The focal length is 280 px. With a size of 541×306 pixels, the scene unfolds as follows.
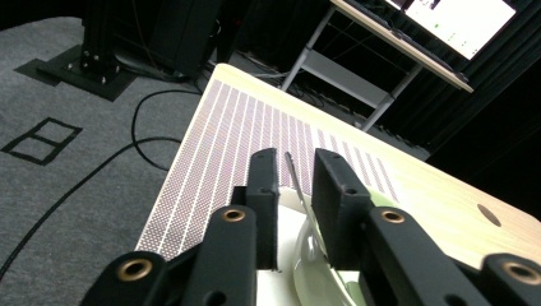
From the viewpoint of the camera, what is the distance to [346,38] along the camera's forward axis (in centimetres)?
201.9

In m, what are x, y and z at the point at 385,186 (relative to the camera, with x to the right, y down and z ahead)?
(0.164, 0.048, 0.392)

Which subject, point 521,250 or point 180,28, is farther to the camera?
point 180,28

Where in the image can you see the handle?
[294, 175]

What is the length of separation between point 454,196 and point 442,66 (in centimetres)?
151.2

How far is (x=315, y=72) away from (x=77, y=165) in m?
1.593

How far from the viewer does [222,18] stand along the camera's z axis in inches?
66.48

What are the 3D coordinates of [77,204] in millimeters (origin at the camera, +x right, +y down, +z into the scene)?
(-582, 155, 827)

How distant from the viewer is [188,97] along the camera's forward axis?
1.491m

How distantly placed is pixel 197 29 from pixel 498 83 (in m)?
2.379

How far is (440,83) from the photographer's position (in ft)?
7.447

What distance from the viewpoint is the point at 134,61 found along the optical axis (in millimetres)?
1438

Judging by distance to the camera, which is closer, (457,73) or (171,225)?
(171,225)

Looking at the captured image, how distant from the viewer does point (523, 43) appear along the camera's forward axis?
6.750 feet

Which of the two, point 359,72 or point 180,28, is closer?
point 180,28

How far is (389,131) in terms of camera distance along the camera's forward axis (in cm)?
258.9

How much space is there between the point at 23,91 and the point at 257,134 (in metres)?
1.153

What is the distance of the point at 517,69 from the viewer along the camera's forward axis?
2157 millimetres
